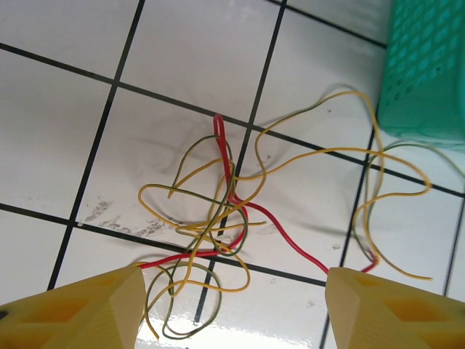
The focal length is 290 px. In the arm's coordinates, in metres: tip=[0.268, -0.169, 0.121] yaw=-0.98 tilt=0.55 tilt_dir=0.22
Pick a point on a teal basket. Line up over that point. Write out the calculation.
Teal basket: at (422, 101)
Spot straight below the gripper: (200, 231)
Offset right in the image ≈ 0.126 m
Offset up in the image ≈ 0.082 m
Image right, in the arm's axes = (cos(yaw), sin(yaw)) = (cos(-0.98), sin(-0.98)) = (0.557, -0.830)
Image up, in the arm's axes = (-sin(yaw), cos(yaw)) = (0.830, 0.557)
Move = offset right * image right + offset up * image up = 0.126 * (0.557, -0.830) + 0.082 * (0.830, 0.557) = (0.138, -0.059) m
Target = tip + move = (0.268, -0.169) + (0.138, -0.059) = (0.406, -0.228) m
Length of the move = sqrt(0.138^2 + (-0.059)^2) = 0.150 m
Already lined up (within 0.02 m)? 0.150 >= 0.02, so no
